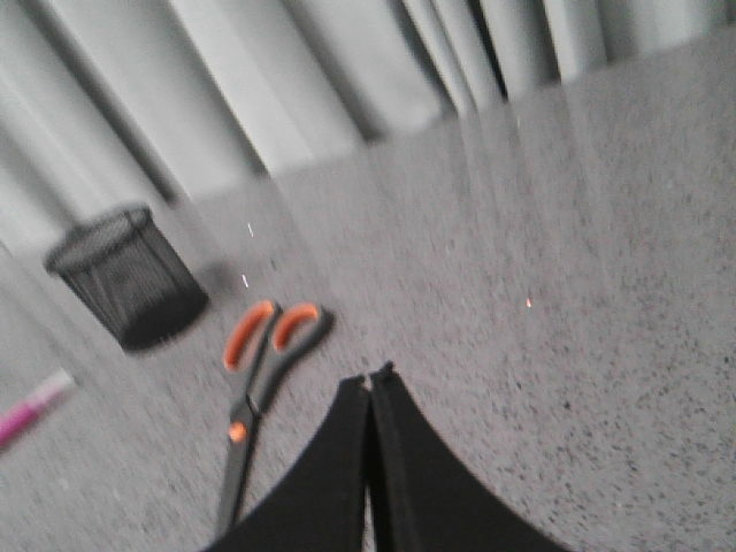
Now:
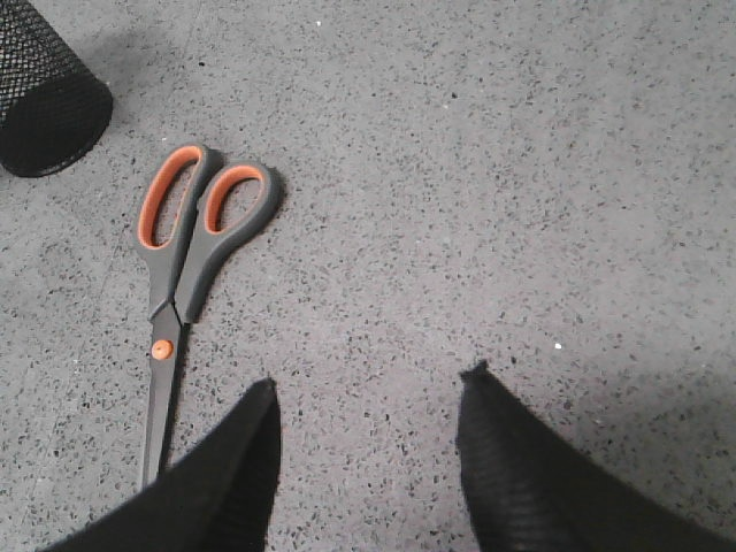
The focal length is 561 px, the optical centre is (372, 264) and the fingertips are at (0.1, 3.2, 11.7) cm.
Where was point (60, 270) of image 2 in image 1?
[160, 402]
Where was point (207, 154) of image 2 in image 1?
[276, 304]
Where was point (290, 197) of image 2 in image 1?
[337, 320]
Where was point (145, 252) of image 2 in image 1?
[228, 375]
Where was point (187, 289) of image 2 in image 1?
[258, 387]
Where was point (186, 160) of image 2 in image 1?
[261, 312]
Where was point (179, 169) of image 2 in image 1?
[256, 320]
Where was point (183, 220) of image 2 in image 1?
[257, 345]
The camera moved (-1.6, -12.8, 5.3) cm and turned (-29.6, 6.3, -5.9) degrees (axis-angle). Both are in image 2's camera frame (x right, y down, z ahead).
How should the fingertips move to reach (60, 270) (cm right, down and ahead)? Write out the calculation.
Match in image 1: (160, 402)
Lens distortion: small
Without the rotation = (160, 402) rotated by (29.6, -6.3, 5.9) degrees = (82, 77)
Shift in y = 77 - 270 = -193 px
Pixels from centre = 77 - 264 = -187 px
Depth = (focal length × move down - pixels from centre × move ahead) / shift = (561 × (-12.8) - (-187) × 5.3) / (-193) = (-7180.8 - (-991.1)) / (-193) = -6189.7 / (-193) = 32.1 cm
Right of the camera ≈ -17.6 cm
Down from the camera ≈ 0.4 cm
From the fingertips = (right, down, depth) - fingertips = (-17.6, 0.4, 32.1) - (0.1, 3.2, 11.7) = (-17.7, -2.8, 20.4) cm
Is that point where the fingertips would close? no
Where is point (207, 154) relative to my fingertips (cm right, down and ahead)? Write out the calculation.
Match in image 1: (276, 304)
Lens distortion: small
Without the rotation = (276, 304) rotated by (29.6, -6.3, 5.9) degrees = (207, -23)
Shift in y = -23 - 154 = -177 px
Pixels from centre = -23 - 264 = -287 px
Depth = (focal length × move down - pixels from centre × move ahead) / shift = (561 × (-12.8) - (-287) × 5.3) / (-177) = (-7180.8 - (-1521.1)) / (-177) = -5659.7 / (-177) = 32.0 cm
Right of the camera = (x - centre x) × depth / focal length = (207 - 372) × 32.0 / 561 = -9.4 cm
Down from the camera = (y - centre y) × depth / focal length = (154 - 264) × 32.0 / 561 = -6.3 cm
From the fingertips = (right, down, depth) - fingertips = (-9.4, -6.3, 32.0) - (0.1, 3.2, 11.7) = (-9.5, -9.5, 20.3) cm
Is that point where the fingertips would close? no
